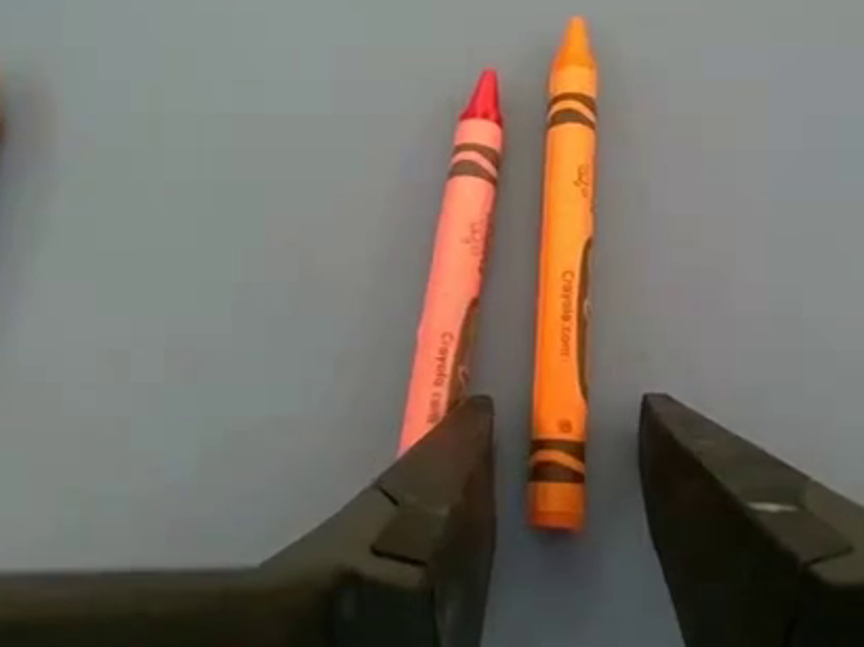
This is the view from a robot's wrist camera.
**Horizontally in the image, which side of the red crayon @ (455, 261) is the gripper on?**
Right

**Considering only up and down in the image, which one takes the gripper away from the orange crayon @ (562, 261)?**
Down

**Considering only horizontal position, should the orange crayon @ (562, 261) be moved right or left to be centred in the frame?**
Left

